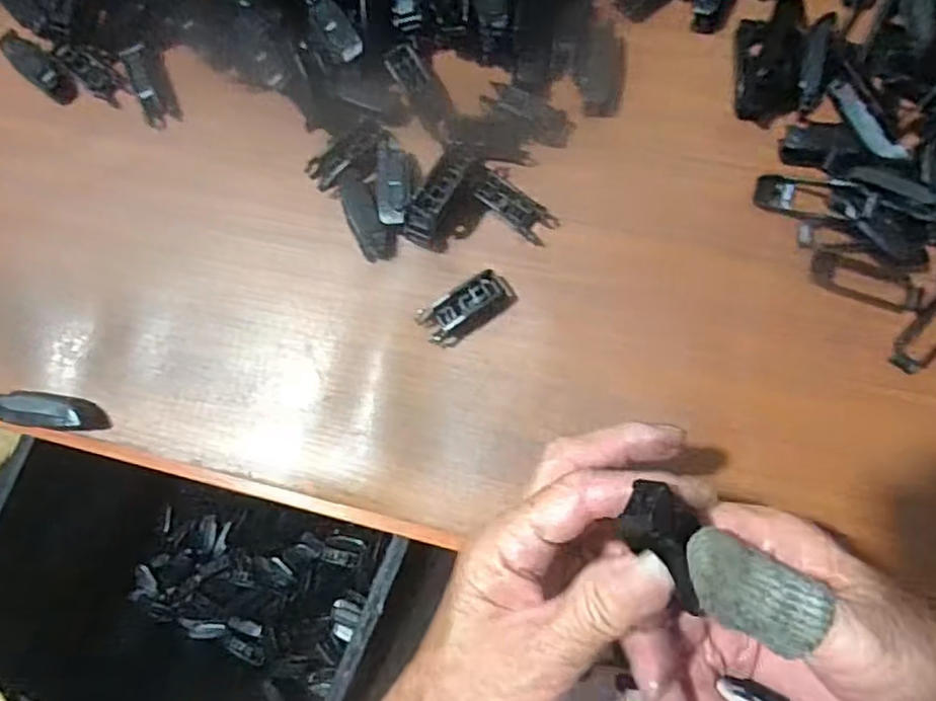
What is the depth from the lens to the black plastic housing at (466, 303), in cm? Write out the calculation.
Edges: (428, 339), (510, 285)
Physical span parallel to the image plane ≈ 5.2 cm
Span in the image = sqrt((510 - 428)^2 + (339 - 285)^2) = 98 px
Focal length ≈ 650 px
Distance from the camera = focal length * physical span / span in the image = 650 * 5.2 / 98 = 34.5 cm
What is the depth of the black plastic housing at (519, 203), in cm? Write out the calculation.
Edges: (478, 169), (553, 228)
Physical span parallel to the image plane ≈ 5.2 cm
Span in the image = sqrt((553 - 478)^2 + (228 - 169)^2) = 95 px
Distance from the camera = focal length * physical span / span in the image = 650 * 5.2 / 95 = 35.6 cm
